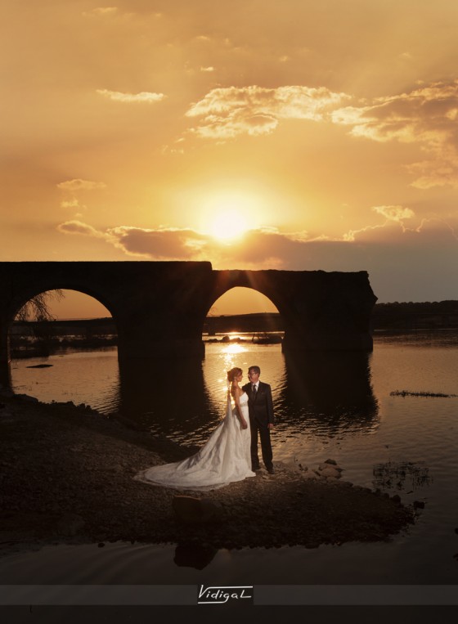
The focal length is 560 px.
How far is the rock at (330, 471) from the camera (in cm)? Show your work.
Endpoints: (319, 471), (340, 475)
Actual size ≈ 41.3 cm
Size in pixels = √((340 - 319)² + (475 - 471)²) = 21 px
Distance = focal length × actual size / size in pixels = 560 × 41.3 / 21 = 1101.3 cm
